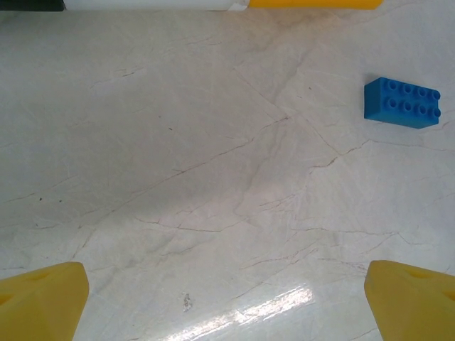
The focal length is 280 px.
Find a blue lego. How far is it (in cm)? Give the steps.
Pixel: (395, 102)
Edges: (364, 96), (439, 110)
Size in pixels = √((439 - 364)² + (110 - 96)²) = 76 px
Actual size ≈ 6.7 cm
Distance from the camera = focal length · actual size / size in pixels = 280 · 6.7 / 76 = 24.7 cm
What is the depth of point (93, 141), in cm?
18.8
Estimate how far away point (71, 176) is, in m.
0.182
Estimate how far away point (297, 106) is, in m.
0.233
